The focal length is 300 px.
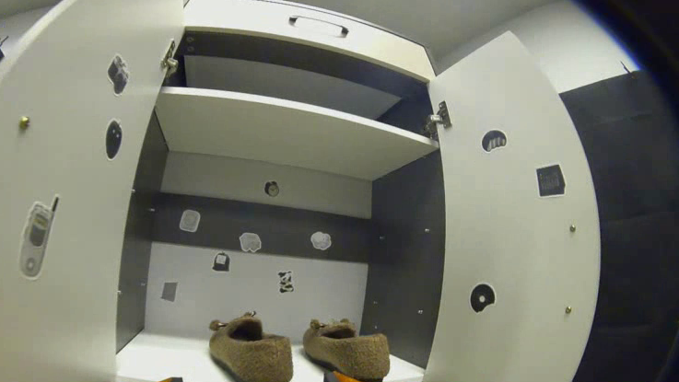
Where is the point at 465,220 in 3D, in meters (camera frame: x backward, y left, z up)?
(-0.466, -0.215, -0.044)

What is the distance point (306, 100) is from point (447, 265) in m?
0.507

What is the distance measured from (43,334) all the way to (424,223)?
604 millimetres

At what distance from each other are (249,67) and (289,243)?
0.453m

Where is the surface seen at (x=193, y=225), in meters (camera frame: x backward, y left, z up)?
(-0.577, 0.314, -0.077)

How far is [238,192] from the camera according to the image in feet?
2.094

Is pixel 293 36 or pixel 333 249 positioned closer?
pixel 293 36

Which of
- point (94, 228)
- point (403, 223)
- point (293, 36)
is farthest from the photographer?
point (403, 223)

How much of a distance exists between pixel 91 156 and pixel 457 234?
20.36 inches

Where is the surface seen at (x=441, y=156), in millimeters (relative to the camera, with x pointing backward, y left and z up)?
(-546, -199, 82)

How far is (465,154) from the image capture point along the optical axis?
0.490 meters

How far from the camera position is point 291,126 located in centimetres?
50.1

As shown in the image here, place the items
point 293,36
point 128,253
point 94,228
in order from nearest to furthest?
point 94,228 → point 128,253 → point 293,36

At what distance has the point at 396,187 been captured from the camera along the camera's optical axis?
0.679m

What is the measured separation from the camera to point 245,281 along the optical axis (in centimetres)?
59.9

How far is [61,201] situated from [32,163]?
0.052 m

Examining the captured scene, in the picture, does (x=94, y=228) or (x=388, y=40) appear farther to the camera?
(x=388, y=40)

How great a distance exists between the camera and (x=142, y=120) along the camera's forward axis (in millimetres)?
313

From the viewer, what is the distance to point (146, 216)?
44.6 centimetres

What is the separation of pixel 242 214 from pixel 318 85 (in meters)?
0.373

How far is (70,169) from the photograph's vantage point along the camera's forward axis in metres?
0.154

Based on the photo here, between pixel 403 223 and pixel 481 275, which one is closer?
pixel 481 275

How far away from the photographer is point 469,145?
48.3 centimetres
